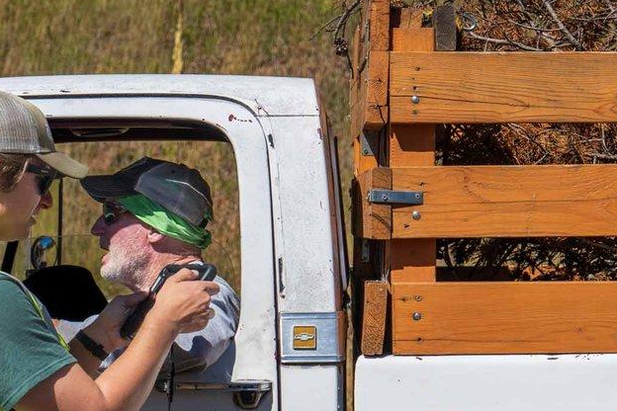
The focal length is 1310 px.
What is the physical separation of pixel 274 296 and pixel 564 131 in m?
0.92

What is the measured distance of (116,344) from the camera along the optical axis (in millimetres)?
2653

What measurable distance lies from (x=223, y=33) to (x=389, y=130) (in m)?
8.10

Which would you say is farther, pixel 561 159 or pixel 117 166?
pixel 117 166

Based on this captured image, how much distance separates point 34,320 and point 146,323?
196 mm

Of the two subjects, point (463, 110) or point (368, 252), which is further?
point (368, 252)

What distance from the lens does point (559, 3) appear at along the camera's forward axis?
3526 millimetres

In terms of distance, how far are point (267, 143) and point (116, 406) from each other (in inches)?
31.9

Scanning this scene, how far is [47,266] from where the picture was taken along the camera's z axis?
3727 mm

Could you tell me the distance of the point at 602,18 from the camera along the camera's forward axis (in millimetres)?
3419

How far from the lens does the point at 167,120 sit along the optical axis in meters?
2.96

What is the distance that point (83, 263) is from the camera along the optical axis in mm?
3928

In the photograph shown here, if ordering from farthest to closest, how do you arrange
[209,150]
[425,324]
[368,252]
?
[209,150]
[368,252]
[425,324]

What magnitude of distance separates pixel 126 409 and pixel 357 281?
119 centimetres

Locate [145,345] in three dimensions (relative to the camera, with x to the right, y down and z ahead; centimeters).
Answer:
(-28, 25, 232)

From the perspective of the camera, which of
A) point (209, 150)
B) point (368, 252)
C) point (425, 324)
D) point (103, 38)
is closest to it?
point (425, 324)

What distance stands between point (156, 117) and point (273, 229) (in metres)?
0.37

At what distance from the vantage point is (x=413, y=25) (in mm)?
2811

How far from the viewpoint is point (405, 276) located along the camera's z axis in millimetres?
2689

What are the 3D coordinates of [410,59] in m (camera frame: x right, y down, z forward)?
(0.21, -0.30, 2.69)

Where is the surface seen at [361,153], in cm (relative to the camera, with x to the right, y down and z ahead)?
(13, -13, 320)

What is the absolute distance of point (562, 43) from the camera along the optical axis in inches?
135

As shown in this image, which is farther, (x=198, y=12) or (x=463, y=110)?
(x=198, y=12)
